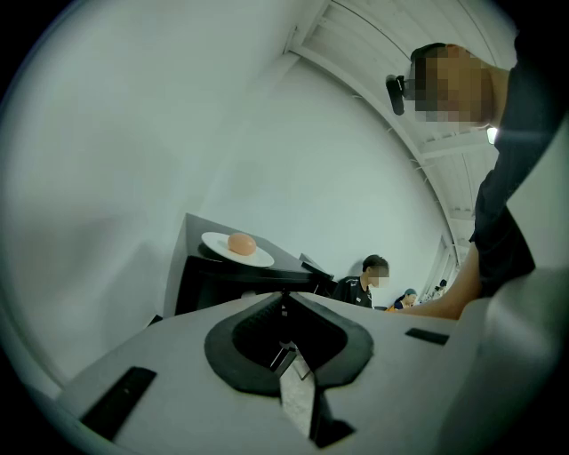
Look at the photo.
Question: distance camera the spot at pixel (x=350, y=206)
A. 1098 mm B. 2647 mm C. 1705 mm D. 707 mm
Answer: A.

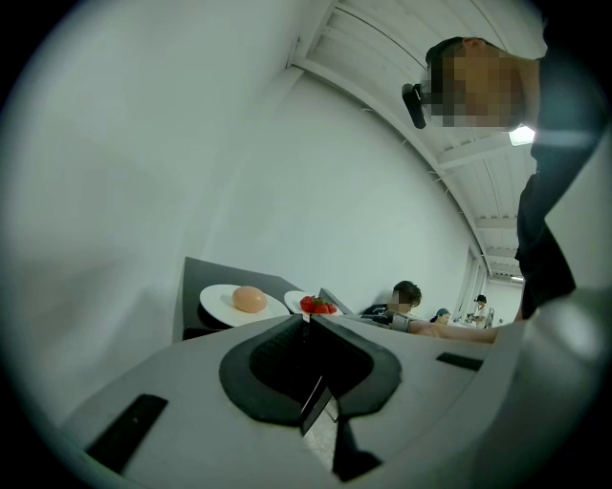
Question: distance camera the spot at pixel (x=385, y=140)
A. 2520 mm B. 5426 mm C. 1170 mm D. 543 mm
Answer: C.

